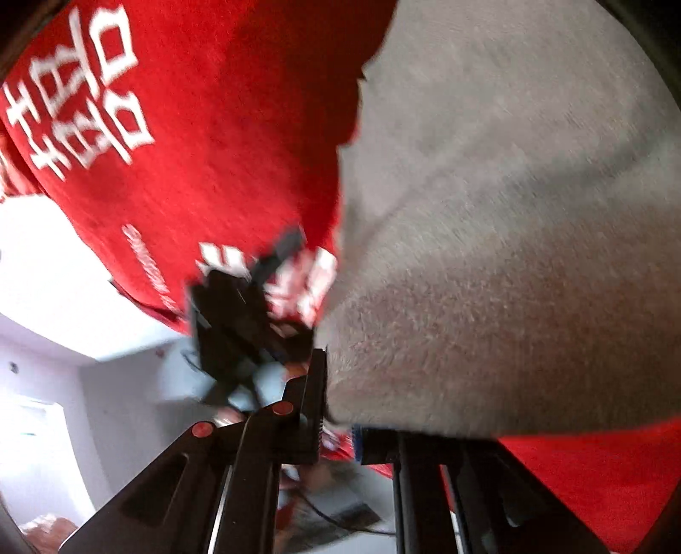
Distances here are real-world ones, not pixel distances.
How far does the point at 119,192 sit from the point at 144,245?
14.3 cm

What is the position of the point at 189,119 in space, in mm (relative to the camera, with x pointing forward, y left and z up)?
(193, 147, 169)

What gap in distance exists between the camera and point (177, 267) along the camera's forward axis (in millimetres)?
475

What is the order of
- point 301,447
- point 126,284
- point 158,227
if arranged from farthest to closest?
point 126,284, point 158,227, point 301,447

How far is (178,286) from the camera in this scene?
53.6 centimetres

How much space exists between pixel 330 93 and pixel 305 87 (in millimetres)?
28

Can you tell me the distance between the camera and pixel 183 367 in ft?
7.060

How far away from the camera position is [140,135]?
7.78 inches

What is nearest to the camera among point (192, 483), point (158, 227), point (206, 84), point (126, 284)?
point (192, 483)

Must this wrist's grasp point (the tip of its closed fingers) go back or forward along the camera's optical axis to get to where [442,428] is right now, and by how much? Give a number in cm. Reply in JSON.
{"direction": "back", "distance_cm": 6.6}

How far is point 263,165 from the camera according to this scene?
0.893 feet

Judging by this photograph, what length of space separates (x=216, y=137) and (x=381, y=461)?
0.296 m

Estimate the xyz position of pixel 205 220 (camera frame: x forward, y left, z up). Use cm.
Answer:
(35.3, 19.6, 10.1)

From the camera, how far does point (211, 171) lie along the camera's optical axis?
26.4cm

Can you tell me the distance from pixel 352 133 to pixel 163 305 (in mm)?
642

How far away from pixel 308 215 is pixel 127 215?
1.038ft

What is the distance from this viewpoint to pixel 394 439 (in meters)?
0.070

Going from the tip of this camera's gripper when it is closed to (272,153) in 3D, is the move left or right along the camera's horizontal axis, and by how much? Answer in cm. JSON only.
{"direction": "left", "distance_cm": 7.1}

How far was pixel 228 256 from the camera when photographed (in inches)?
17.82

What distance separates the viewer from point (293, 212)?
359 mm

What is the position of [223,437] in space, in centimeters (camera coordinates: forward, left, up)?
(6.9, 3.6, -4.8)

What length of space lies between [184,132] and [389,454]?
0.309 metres

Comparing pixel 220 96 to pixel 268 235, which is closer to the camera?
pixel 220 96

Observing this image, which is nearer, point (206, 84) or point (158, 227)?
point (206, 84)

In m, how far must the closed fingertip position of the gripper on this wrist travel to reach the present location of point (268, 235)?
0.316

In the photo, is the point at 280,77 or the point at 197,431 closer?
the point at 197,431

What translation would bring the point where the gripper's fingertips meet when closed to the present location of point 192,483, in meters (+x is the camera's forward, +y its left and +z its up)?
(-0.083, 0.038, -0.015)
